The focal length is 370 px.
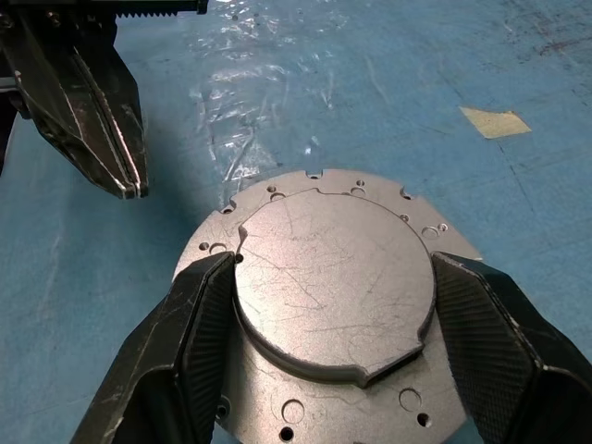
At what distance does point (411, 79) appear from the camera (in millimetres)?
220

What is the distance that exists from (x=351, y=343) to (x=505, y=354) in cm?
3.1

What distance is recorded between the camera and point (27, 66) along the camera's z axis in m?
0.111

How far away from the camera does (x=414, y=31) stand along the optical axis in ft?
0.812

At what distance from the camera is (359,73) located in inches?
8.98

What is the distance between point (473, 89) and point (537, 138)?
4.8 cm

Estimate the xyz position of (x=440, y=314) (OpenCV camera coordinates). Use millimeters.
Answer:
(38, 23, 93)

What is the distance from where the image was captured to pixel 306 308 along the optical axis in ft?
0.295

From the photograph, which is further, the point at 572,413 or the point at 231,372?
the point at 231,372

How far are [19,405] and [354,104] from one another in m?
0.210

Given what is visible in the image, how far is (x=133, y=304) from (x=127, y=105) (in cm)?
8.4

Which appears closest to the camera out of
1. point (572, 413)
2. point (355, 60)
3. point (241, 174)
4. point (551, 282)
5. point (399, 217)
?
point (572, 413)

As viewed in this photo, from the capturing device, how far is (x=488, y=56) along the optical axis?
0.735ft

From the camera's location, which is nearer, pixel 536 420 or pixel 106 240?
pixel 536 420

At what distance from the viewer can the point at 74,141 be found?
104 mm

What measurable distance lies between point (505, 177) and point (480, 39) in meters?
0.120

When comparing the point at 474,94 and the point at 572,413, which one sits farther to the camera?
the point at 474,94

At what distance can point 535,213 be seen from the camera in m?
0.158

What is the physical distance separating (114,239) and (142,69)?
14.3 cm

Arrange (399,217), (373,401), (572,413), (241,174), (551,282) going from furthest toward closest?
(241,174), (551,282), (399,217), (373,401), (572,413)

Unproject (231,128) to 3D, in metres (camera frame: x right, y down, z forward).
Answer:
(-0.035, -0.055, 0.211)

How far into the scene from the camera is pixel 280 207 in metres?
0.111

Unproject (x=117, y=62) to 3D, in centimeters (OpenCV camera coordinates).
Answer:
(-5.9, -5.5, 12.3)
